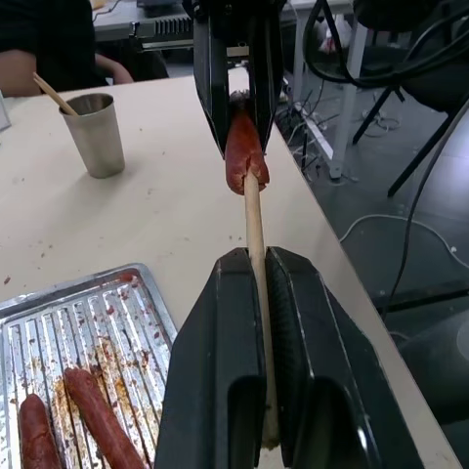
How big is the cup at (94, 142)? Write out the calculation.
Physical size ≈ 10.2 cm
Edge pixels: (84, 95), (102, 178)
Apparent size = √((102 - 84)² + (178 - 95)²) = 85 px
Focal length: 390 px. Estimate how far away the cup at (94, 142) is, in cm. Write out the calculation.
Distance = focal length · physical size / apparent size = 390 · 10.2 / 85 = 46.8 cm
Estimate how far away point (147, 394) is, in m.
0.260
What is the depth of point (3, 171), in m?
0.516
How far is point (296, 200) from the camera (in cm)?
42.7
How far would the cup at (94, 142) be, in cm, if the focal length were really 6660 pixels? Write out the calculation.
Distance = focal length · physical size / apparent size = 6660 · 10.2 / 85 = 799.2 cm
